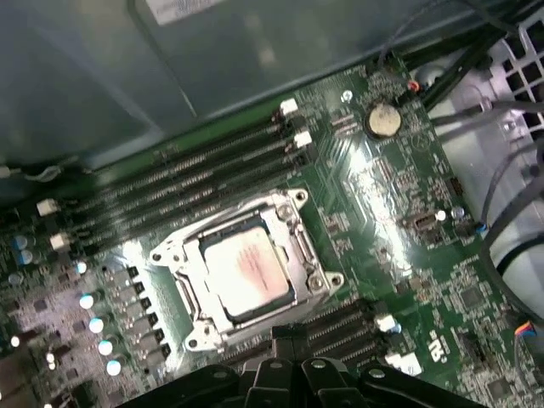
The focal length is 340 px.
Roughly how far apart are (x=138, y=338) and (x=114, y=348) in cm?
1.4

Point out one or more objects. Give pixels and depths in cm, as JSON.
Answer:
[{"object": "socket", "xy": [316, 273], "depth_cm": 20.1}, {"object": "round coin battery", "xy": [383, 121], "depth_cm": 20.6}, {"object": "cpu", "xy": [244, 269], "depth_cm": 19.7}]

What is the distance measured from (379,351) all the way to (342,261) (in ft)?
0.185

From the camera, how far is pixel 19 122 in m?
0.131

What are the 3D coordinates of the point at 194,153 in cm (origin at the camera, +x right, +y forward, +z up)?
(-4.6, 20.5, 3.3)

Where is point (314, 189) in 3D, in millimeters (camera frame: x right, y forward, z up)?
(28, 209, 11)

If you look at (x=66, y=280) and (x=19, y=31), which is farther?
(x=66, y=280)

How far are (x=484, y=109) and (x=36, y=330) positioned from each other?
1.042 feet

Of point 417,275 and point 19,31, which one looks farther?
point 417,275

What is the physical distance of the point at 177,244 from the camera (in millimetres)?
200

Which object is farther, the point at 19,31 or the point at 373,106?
the point at 373,106

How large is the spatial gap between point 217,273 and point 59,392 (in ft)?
0.385

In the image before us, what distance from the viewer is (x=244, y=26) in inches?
4.97

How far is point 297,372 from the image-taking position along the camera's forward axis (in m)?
0.112

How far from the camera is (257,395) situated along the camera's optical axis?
0.091 meters

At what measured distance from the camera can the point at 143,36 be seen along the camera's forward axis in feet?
0.357

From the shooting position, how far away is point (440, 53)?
23.2cm

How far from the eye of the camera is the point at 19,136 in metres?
0.141
